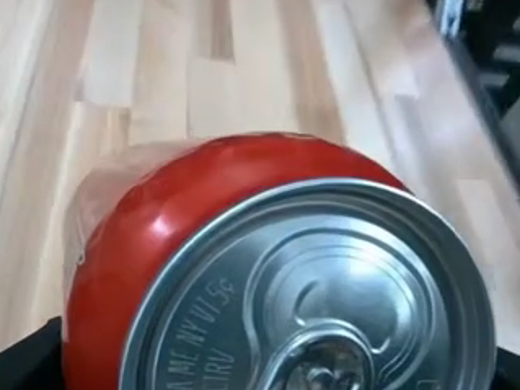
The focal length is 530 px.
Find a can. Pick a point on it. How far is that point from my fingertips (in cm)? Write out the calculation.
Where the fingertips would meet: at (247, 341), depth ≈ 11.0 cm
Can: at (279, 328), depth ≈ 7.1 cm
Forward = object depth - fingertip depth = 7.1 - 11.0 = -3.9 cm
Right of the fingertips ≈ 0.1 cm
Down from the fingertips ≈ -0.8 cm
Straight-line distance = sqrt(forward^2 + right^2 + down^2) = sqrt((-3.9)^2 + 0.1^2 + (-0.8)^2) = 4.0 cm
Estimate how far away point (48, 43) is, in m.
0.43
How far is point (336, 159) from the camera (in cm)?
7.1
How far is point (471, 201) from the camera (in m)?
0.42
